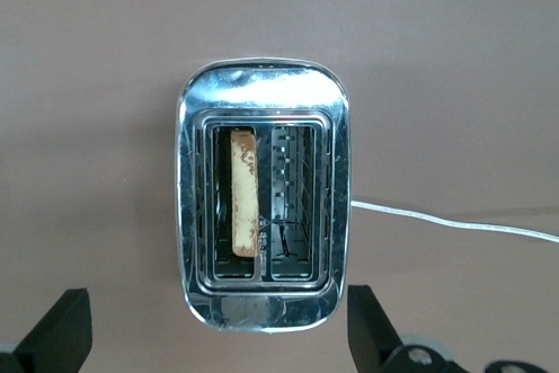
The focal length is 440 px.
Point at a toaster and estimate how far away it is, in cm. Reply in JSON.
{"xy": [263, 191], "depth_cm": 38.6}
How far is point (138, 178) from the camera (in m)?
0.565
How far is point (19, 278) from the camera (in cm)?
58.5
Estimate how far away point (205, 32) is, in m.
0.539
